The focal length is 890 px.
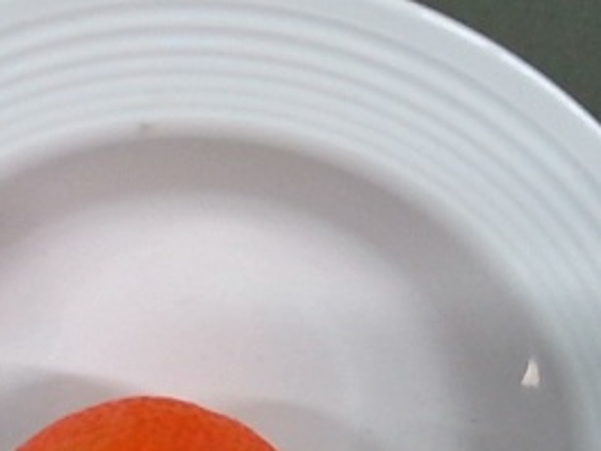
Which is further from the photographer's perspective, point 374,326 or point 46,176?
point 374,326

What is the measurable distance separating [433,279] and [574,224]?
2.9 cm

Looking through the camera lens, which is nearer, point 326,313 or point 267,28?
point 267,28

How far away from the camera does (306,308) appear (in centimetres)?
18.8

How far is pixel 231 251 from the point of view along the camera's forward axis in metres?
0.183

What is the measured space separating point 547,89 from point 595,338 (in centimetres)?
4.8

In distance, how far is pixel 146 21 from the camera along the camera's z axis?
0.153m

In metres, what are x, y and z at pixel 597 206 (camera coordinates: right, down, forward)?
(0.054, -0.004, 0.168)

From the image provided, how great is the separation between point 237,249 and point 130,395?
40 millimetres

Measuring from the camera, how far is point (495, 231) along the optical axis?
6.67 inches

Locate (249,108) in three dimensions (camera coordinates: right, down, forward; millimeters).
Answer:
(-10, -21, 160)

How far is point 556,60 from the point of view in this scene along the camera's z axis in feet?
0.631

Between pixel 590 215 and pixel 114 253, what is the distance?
0.303 feet

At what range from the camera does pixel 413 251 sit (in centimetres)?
17.8

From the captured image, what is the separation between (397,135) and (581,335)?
0.052 meters

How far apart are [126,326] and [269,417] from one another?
3.7 centimetres

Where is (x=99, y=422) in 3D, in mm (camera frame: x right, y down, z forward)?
(-33, 32, 140)

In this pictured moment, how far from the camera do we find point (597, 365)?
0.575ft

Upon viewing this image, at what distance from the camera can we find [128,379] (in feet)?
0.614

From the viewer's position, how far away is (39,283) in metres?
0.180
